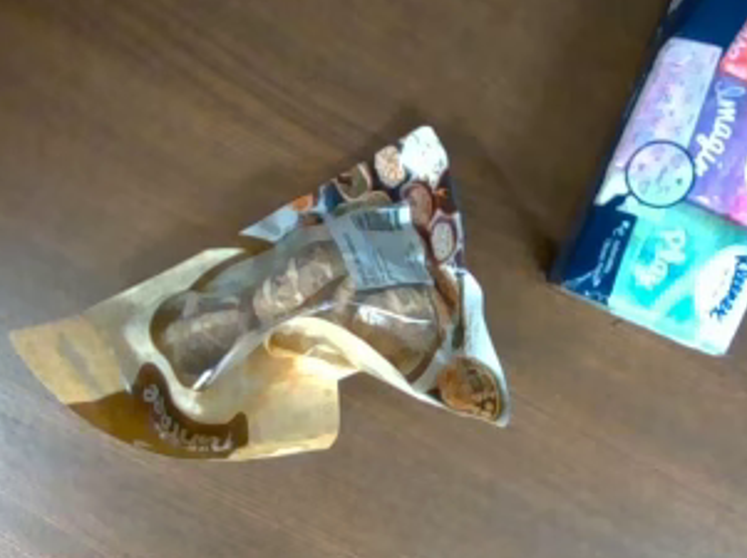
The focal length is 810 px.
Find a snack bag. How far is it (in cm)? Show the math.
Location: (199, 363)
Endpoints: (130, 443), (467, 273)
Span in the image = √((467 − 130)² + (443 − 273)²) = 377 px
True span ≈ 16.2 cm
Distance from the camera = focal length × true span / span in the image = 810 × 16.2 / 377 = 34.8 cm
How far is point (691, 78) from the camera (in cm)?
32.2
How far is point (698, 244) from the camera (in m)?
0.325
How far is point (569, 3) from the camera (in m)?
0.377
